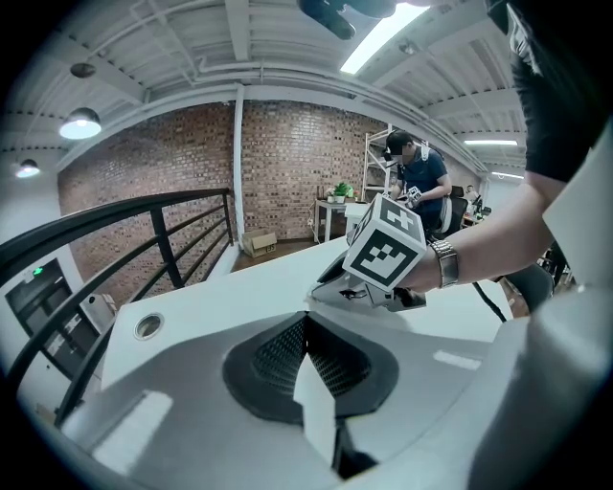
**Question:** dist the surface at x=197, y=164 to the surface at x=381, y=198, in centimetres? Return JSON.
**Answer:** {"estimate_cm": 262.9}

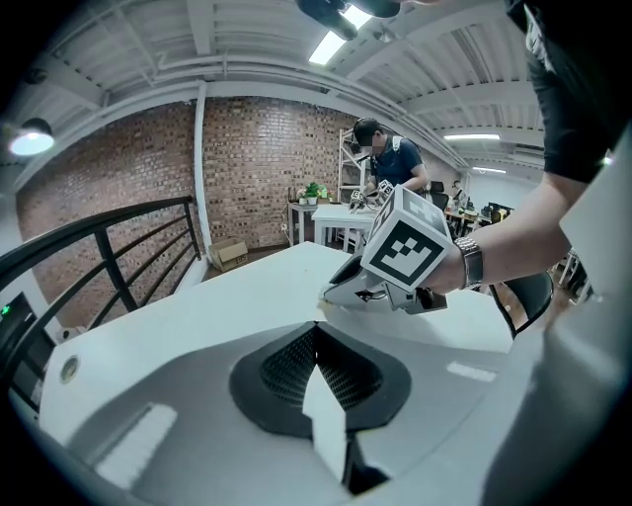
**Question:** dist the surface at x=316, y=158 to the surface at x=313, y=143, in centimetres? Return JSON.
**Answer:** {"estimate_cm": 24.4}

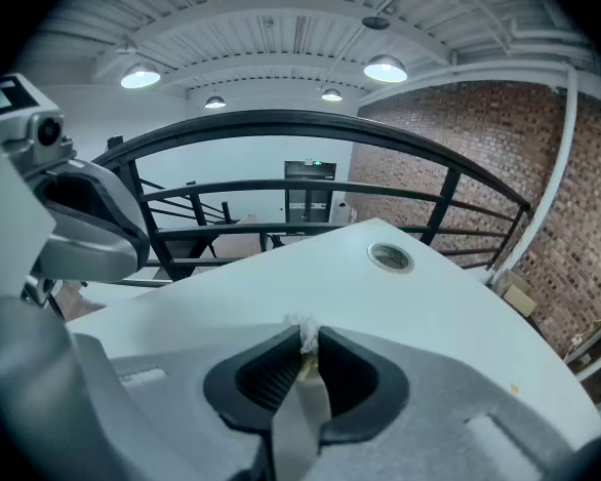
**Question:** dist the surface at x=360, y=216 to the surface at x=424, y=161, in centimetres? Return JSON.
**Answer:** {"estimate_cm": 280.5}

